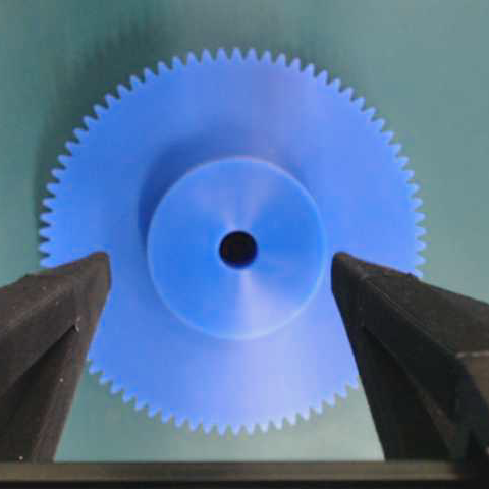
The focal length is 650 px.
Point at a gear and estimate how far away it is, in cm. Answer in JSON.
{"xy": [232, 239], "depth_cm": 19.4}
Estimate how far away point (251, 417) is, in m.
0.20
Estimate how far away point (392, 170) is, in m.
0.20
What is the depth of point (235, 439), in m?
0.21
